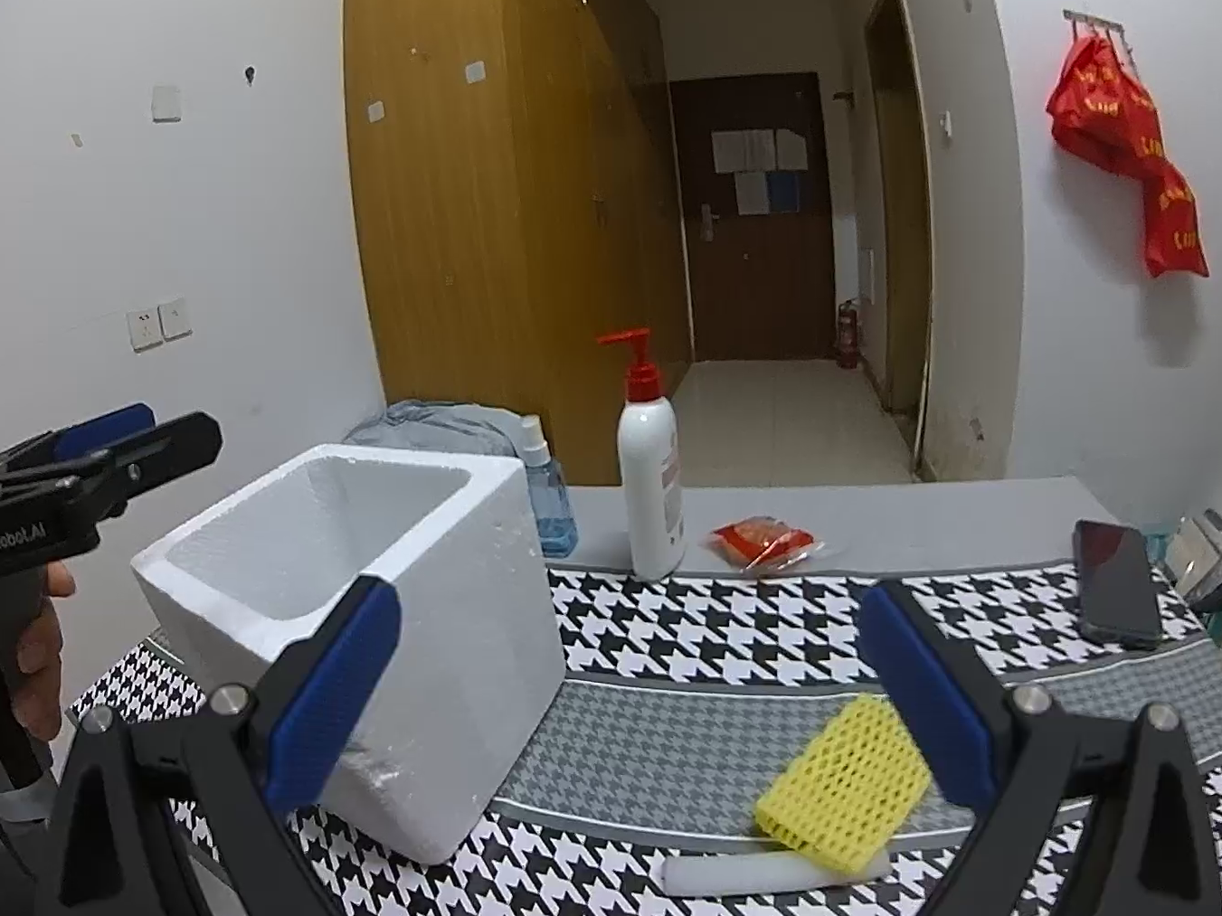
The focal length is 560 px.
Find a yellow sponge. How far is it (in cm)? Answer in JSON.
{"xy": [844, 786], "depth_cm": 21.8}
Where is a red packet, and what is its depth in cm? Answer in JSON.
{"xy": [763, 539], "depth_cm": 44.2}
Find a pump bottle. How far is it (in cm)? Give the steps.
Location: (648, 475)
Endpoints: (630, 330), (666, 577)
Apparent size = sqrt((666 - 630)^2 + (577 - 330)^2) = 250 px
Physical size ≈ 20.0 cm
Depth = focal length * physical size / apparent size = 560 * 20.0 / 250 = 44.8 cm
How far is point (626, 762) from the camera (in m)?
0.274
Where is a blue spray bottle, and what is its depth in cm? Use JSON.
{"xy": [548, 492], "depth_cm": 48.5}
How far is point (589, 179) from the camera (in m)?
1.925
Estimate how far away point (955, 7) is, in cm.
102.9
